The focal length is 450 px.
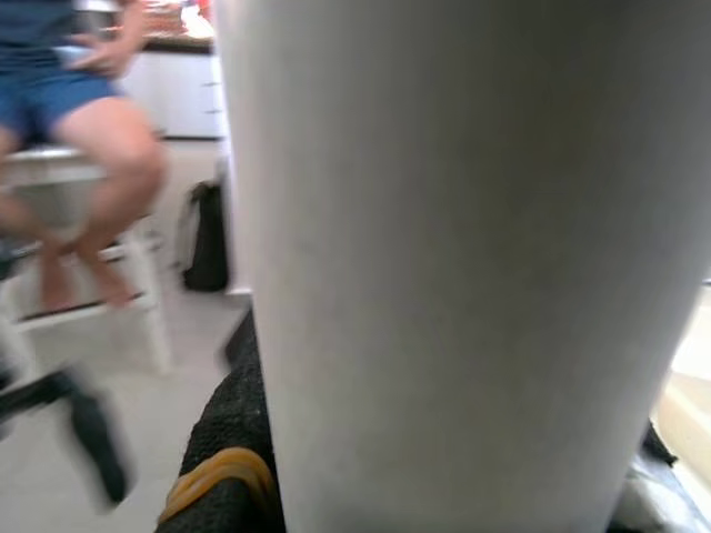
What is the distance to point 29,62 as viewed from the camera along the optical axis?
89.6 centimetres

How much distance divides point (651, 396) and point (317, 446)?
0.158ft

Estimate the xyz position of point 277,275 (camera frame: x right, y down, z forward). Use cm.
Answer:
(-1.1, 0.2, 6.0)

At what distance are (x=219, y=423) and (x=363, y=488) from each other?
24mm

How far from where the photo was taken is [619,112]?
0.04m

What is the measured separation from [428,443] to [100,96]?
43.34 inches

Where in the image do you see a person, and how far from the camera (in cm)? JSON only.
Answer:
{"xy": [78, 123], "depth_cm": 91.4}

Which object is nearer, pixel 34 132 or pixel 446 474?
pixel 446 474

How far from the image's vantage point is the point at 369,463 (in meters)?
0.06

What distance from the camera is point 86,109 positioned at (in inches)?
36.00

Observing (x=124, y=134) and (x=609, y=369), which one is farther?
(x=124, y=134)

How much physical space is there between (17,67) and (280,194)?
113.9 centimetres

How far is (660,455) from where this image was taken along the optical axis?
2.73 inches

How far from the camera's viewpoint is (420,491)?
6.4 cm

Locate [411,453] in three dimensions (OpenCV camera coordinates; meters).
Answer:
(0.008, 0.027, 0.061)

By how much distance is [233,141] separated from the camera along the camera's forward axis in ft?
0.19

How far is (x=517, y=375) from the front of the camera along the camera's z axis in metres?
0.05
